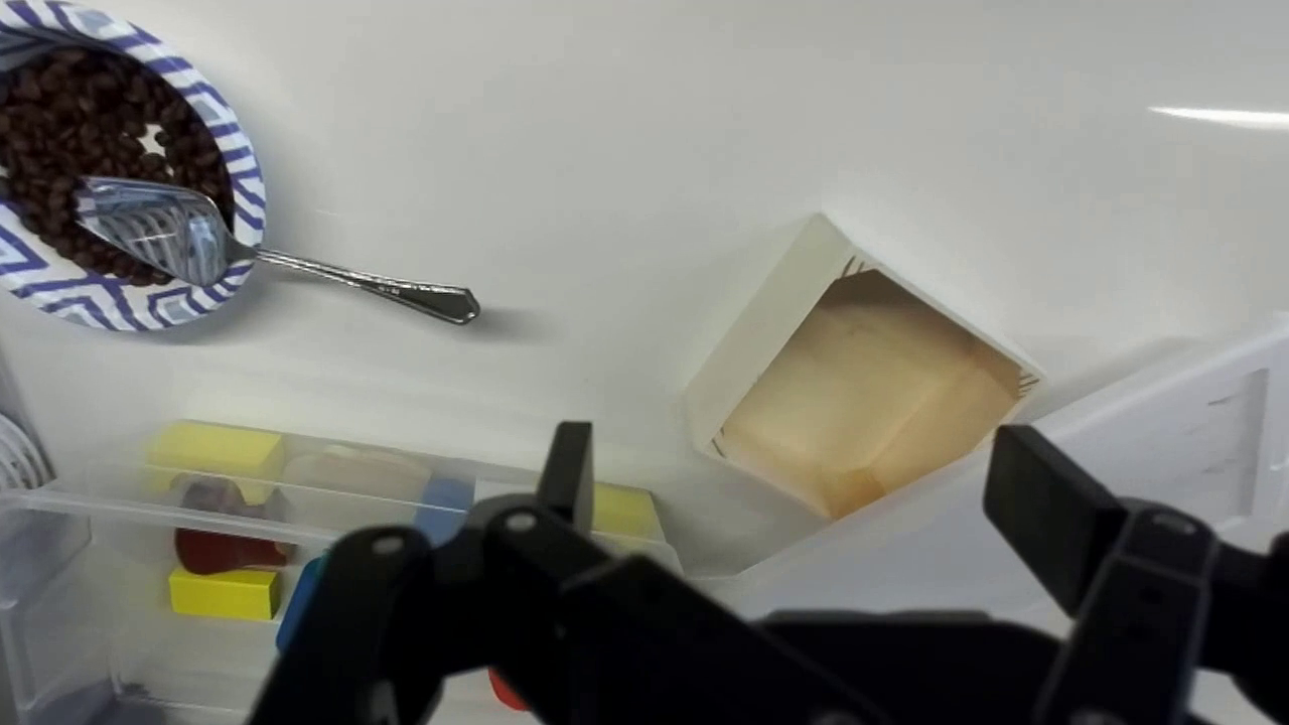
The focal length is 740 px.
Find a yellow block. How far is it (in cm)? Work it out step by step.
Location: (235, 595)
Edge pixels: (170, 592), (279, 595)
Apparent size = sqrt((279 - 170)**2 + (595 - 592)**2) = 109 px
Real size ~ 6.5 cm
Distance = focal length * real size / apparent size = 740 * 6.5 / 109 = 44.1 cm
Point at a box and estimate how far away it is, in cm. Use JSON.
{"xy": [857, 381], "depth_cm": 43.6}
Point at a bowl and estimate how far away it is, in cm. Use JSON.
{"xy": [96, 300], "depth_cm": 36.2}
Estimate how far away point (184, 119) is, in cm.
34.6
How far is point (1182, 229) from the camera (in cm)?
39.9
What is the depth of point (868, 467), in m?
0.461
